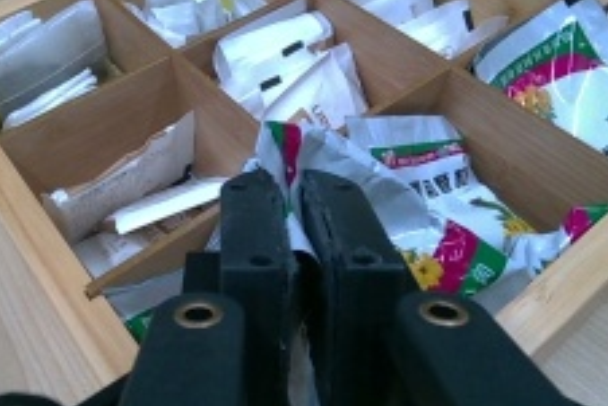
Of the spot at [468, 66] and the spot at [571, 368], the spot at [468, 66] is higher.
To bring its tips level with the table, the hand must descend 118 mm.
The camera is 208 mm above the table.
